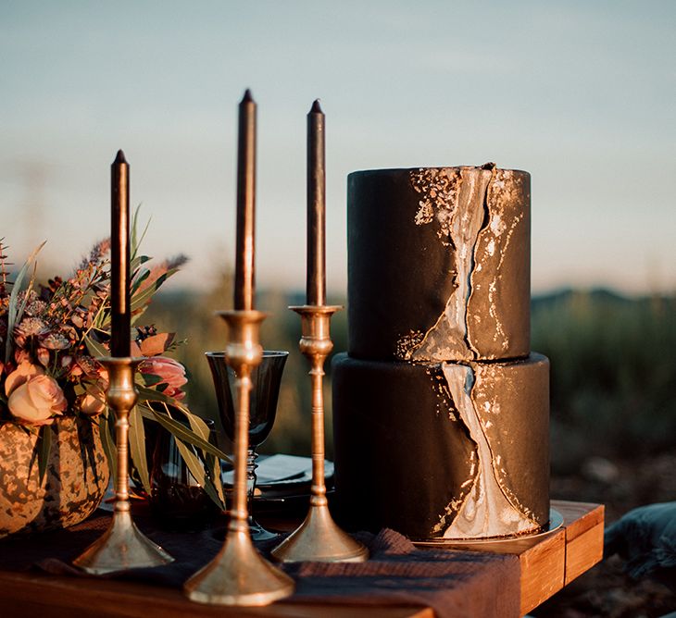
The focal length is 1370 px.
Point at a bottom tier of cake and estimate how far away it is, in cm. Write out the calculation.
Position in the image: (442, 446)
Edge pixels: (334, 440), (547, 453)
Apparent size = sqrt((547 - 334)^2 + (453 - 440)^2) = 213 px
Real size ≈ 19.8 cm
Distance = focal length * real size / apparent size = 1370 * 19.8 / 213 = 127.4 cm
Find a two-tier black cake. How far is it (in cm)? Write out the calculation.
Position in the image: (441, 358)
Edge pixels: (435, 169), (444, 536)
Apparent size = sqrt((444 - 435)^2 + (536 - 169)^2) = 367 px
Real size ≈ 34.2 cm
Distance = focal length * real size / apparent size = 1370 * 34.2 / 367 = 127.7 cm
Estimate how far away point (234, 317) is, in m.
1.030
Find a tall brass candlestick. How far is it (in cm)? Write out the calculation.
Position in the image: (243, 356)
Edge pixels: (239, 604), (246, 93)
Apparent size = sqrt((246 - 239)^2 + (604 - 93)^2) = 511 px
Real size ≈ 39.0 cm
Distance = focal length * real size / apparent size = 1370 * 39.0 / 511 = 104.6 cm
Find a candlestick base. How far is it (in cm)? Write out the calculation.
Position in the image: (319, 515)
Edge pixels: (313, 304), (322, 562)
Apparent size = sqrt((322 - 313)^2 + (562 - 304)^2) = 258 px
Real size ≈ 22.0 cm
Distance = focal length * real size / apparent size = 1370 * 22.0 / 258 = 116.8 cm
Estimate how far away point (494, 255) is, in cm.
128.4
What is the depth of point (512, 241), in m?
1.303
